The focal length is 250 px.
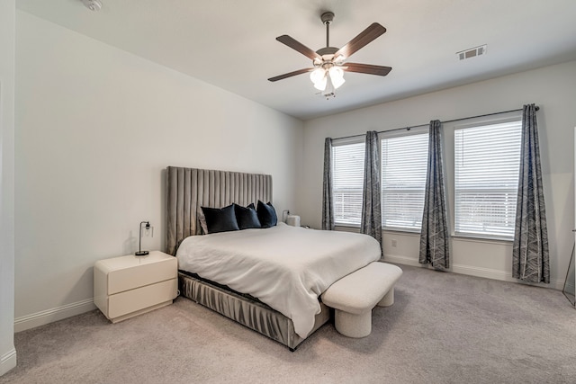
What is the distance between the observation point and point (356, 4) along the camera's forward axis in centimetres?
219

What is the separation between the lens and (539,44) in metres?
2.82

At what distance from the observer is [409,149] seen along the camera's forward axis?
444cm

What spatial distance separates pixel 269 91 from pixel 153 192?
234 cm

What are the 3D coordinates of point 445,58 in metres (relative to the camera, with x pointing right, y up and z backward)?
(1.94, 1.64, -3.11)

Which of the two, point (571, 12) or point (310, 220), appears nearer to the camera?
point (571, 12)

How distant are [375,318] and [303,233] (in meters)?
1.38

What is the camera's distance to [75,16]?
93.3 inches

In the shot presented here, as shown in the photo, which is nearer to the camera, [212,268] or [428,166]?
[212,268]

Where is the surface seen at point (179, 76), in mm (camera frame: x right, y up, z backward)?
(-1484, 1577, -3473)

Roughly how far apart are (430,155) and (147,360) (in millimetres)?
4422

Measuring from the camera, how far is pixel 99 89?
275cm

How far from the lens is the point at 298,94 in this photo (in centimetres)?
427

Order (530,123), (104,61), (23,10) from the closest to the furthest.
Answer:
(23,10)
(104,61)
(530,123)

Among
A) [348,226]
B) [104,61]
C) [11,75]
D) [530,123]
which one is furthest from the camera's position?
[348,226]

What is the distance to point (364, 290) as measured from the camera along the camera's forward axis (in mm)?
2184

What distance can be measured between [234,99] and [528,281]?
5.00 metres

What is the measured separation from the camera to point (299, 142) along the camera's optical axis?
18.7 feet

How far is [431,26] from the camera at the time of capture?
98.9 inches

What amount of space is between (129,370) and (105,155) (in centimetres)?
214

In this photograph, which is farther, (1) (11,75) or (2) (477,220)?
(2) (477,220)

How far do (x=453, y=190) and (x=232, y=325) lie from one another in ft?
12.3

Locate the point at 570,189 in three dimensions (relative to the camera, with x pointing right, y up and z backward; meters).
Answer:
(3.56, 0.03, -3.20)
